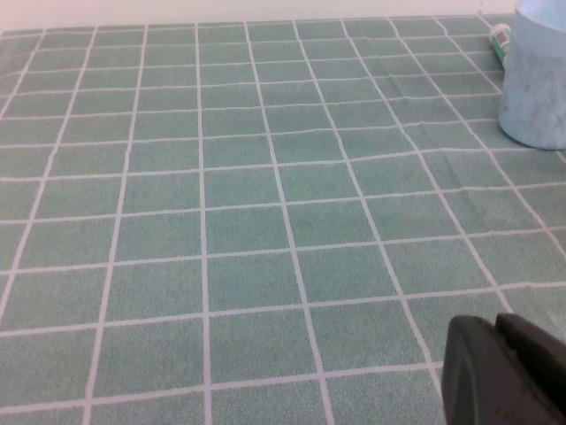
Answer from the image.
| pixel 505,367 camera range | 9.0 centimetres |
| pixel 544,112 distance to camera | 36.1 centimetres |
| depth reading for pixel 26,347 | 24.3 centimetres |
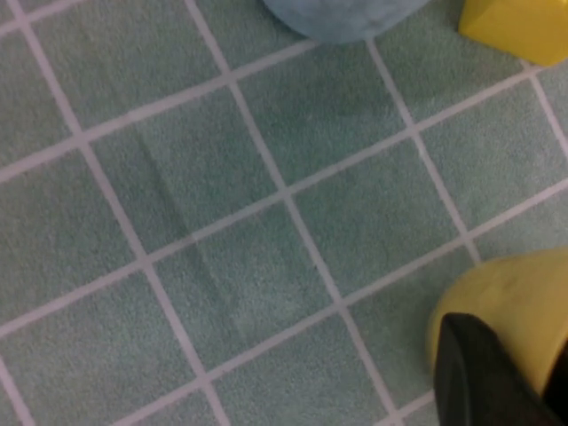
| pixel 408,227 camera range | 18.7 centimetres |
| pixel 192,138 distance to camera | 17.8 centimetres |
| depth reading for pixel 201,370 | 16.9 centimetres |
